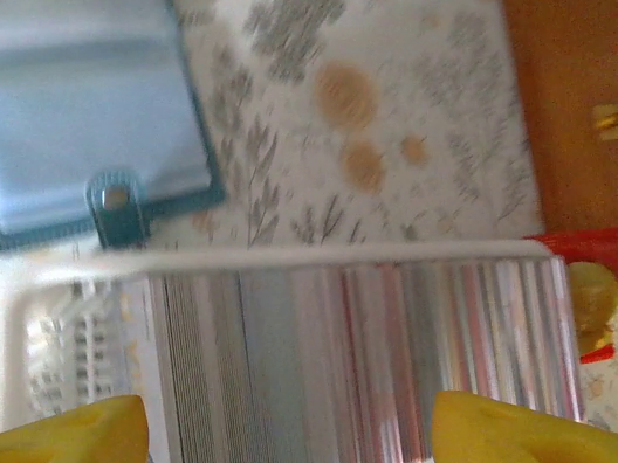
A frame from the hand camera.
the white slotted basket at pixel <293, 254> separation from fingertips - 4.2 in
